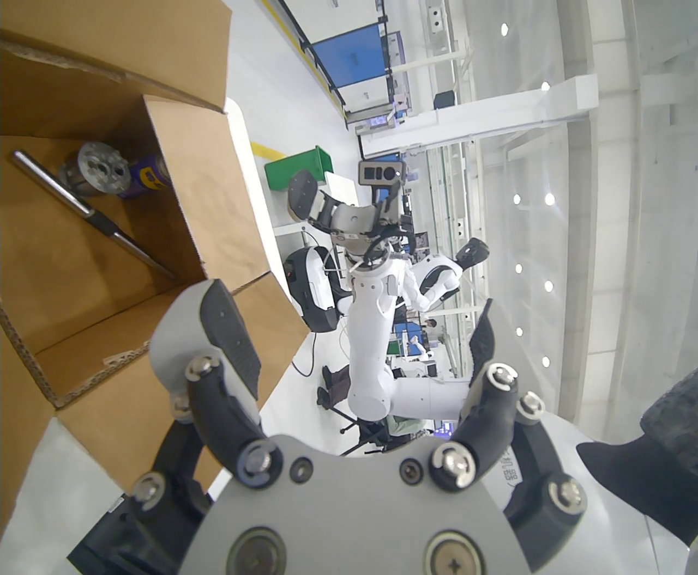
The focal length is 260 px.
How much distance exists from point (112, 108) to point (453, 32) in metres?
6.682

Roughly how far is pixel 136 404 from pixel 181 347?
0.165 m

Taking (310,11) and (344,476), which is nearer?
(344,476)

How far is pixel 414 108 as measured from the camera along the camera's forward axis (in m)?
5.357

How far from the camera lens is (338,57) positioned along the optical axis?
11.104ft

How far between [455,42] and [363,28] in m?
2.996

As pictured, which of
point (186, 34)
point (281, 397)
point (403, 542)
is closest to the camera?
point (403, 542)

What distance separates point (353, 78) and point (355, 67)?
253mm

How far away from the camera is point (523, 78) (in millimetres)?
4268

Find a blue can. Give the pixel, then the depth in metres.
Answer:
(146, 176), 0.306 metres

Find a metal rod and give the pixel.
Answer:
[82, 203]

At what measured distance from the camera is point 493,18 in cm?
429.7

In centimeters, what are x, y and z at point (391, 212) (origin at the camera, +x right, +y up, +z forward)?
(3.9, 8.4, 29.3)

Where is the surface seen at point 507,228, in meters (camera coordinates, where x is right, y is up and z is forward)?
(3.396, 1.331, 5.804)

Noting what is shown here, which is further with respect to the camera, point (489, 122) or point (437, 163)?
point (437, 163)

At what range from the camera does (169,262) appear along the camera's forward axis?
398 mm

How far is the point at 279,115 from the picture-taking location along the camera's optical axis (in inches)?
97.19

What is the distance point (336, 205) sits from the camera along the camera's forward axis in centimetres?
33.7

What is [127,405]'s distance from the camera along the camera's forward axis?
0.178m
